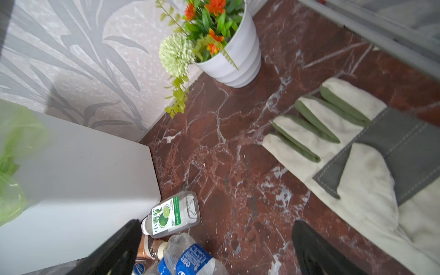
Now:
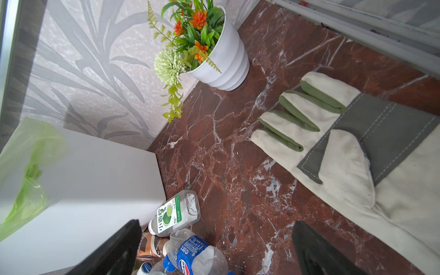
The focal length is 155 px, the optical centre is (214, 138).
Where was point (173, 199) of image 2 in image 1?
[171, 200]
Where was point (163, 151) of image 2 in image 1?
[158, 145]
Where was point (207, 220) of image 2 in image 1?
[208, 224]
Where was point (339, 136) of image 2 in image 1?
[363, 152]
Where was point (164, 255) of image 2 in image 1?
[159, 258]
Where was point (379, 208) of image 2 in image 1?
[402, 231]
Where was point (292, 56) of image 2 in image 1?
[310, 57]
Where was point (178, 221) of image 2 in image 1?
[176, 224]
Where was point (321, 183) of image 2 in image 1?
[339, 199]
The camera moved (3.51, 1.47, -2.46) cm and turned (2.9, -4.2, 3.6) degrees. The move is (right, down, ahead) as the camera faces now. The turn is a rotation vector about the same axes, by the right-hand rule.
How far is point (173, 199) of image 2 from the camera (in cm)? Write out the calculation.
Match in image 1: (171, 200)
Lens distortion: small
Corrected for the turn = (171, 200) rotated by (-2.9, 4.2, -3.6) degrees = (186, 210)
Disparity in x = 186 - 173 = 13 px
Pixels from centre = 186 - 214 = -28 px
Depth = (focal length × move right - pixels from centre × move ahead) / disparity = (155 × 3.51 - (-28) × (-2.46)) / 13 = (544.05 - 68.88) / 13 = 475.17 / 13 = 36.6 cm
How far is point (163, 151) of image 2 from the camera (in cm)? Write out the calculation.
Match in image 1: (158, 145)
Lens distortion: small
Corrected for the turn = (158, 145) rotated by (-2.9, 4.2, -3.6) degrees = (171, 156)
Disparity in x = 171 - 163 = 8 px, too small to triangulate
Estimated depth ≈ 53.0 cm
